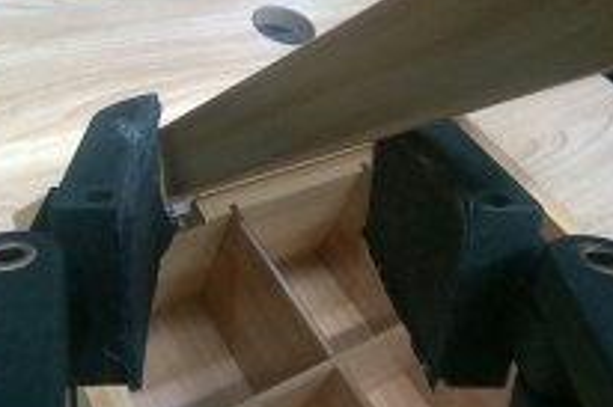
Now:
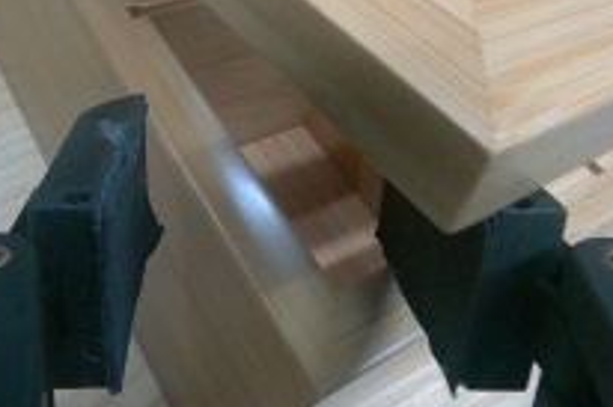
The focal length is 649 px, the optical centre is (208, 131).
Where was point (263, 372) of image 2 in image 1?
out of view
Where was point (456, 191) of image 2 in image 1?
on the gripper
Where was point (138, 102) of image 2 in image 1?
on the gripper
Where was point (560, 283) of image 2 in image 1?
on the gripper
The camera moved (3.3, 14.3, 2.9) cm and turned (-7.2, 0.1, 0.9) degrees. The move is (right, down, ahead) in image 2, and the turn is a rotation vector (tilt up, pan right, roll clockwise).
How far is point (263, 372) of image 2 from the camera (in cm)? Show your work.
Match in image 1: out of view, so can't triangulate
Depth by eye ≈ 10.4 cm
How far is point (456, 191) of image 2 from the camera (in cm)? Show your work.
Match in image 1: it moves with the camera, so can't triangulate
Depth by eye ≈ 6.3 cm
